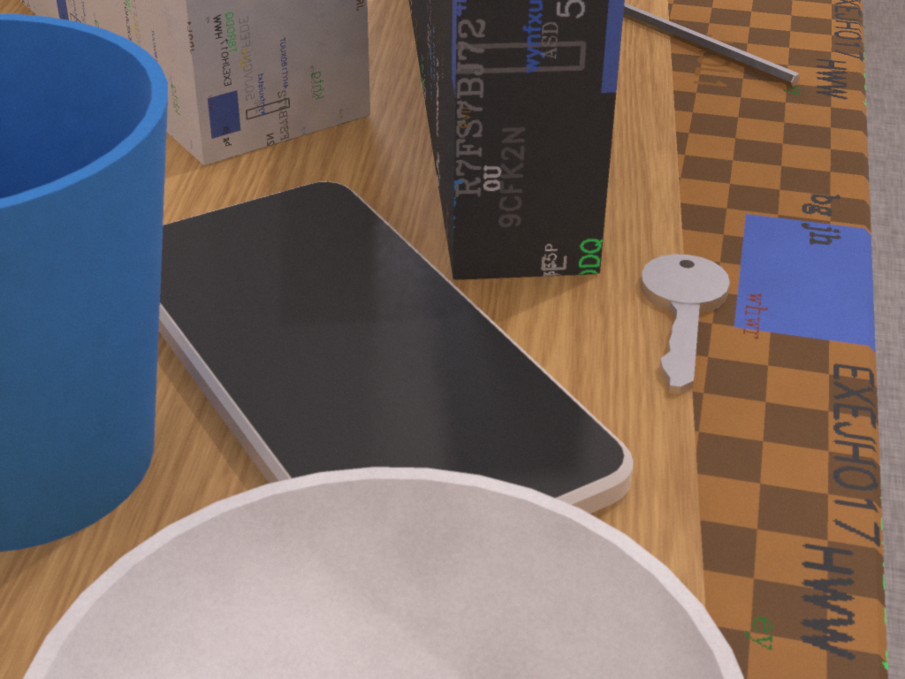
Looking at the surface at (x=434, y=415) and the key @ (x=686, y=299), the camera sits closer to the surface at (x=434, y=415).
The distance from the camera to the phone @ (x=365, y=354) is 31.7 cm.
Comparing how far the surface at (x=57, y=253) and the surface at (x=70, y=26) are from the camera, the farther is the surface at (x=70, y=26).
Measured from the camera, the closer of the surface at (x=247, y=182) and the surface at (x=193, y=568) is the surface at (x=193, y=568).
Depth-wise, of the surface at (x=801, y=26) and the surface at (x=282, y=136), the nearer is the surface at (x=282, y=136).
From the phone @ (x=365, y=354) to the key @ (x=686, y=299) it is 8.5 cm.
